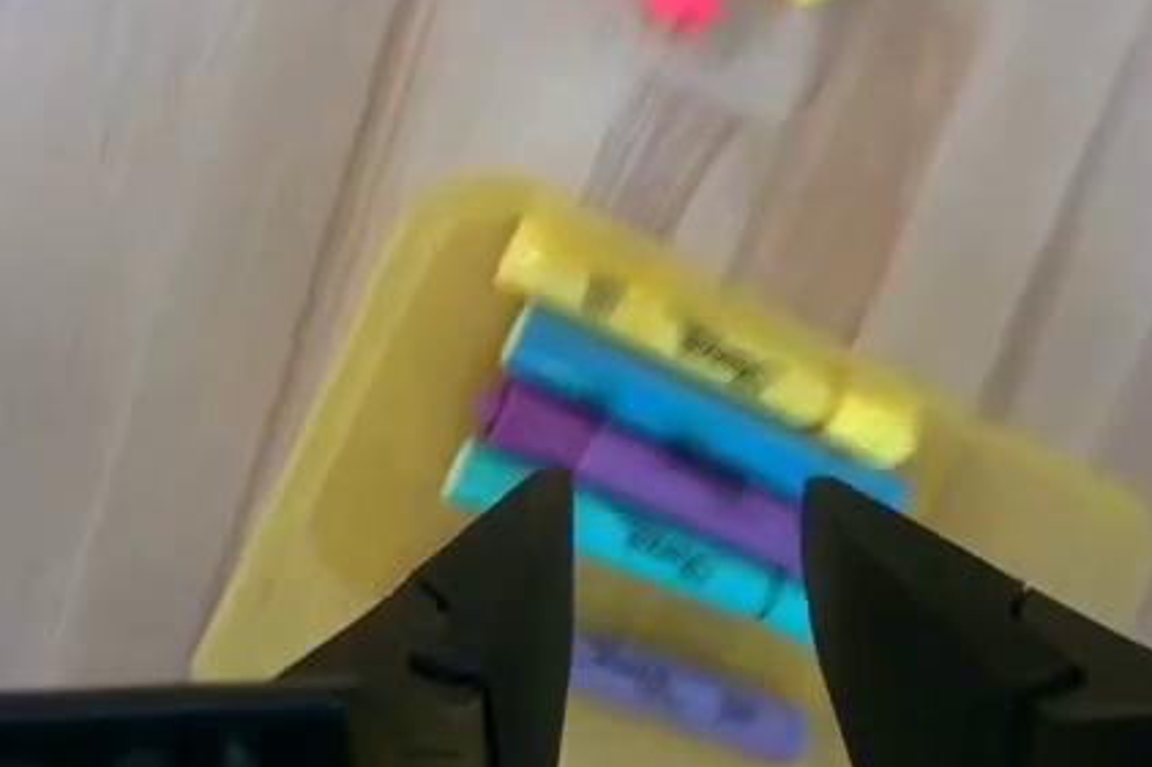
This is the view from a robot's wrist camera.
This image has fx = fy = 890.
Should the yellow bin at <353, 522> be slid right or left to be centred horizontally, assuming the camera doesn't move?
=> right
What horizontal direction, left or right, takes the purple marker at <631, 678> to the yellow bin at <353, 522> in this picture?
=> left
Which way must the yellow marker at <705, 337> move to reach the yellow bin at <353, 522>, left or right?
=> left
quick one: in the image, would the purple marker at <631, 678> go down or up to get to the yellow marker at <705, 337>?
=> up
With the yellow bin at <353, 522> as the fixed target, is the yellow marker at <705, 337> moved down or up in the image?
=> down
